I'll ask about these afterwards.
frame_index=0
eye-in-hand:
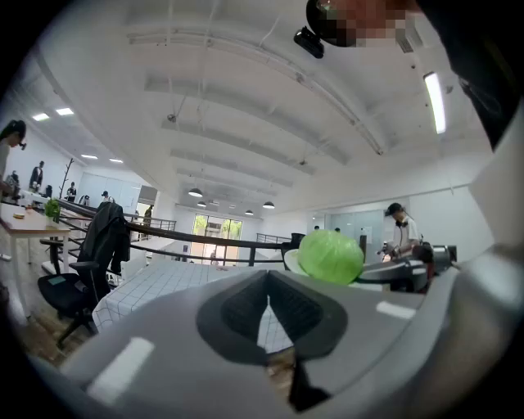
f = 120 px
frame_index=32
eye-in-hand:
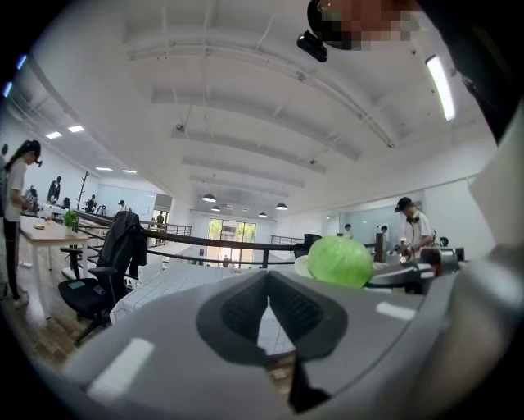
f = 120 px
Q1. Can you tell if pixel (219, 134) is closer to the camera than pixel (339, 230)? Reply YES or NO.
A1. YES

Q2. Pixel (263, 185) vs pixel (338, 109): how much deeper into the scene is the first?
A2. Along the depth axis, pixel (263, 185) lies beyond pixel (338, 109) by 3.82 m.

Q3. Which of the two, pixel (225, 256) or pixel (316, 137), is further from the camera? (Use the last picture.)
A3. Comparing how far pixel (225, 256) and pixel (316, 137) are from the camera, the farther is pixel (225, 256).

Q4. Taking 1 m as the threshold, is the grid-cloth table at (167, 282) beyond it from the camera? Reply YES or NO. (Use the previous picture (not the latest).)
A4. NO

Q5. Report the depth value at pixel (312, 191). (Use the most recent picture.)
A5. From where the picture was taken, pixel (312, 191) is about 5.13 m away.

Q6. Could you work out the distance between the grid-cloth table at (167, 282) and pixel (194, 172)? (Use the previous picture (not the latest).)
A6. As the crow flies, the grid-cloth table at (167, 282) to pixel (194, 172) is 5.34 m.

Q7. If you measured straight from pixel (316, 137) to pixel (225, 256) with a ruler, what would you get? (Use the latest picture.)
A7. The segment joining pixel (316, 137) and pixel (225, 256) has a length of 6.54 m.

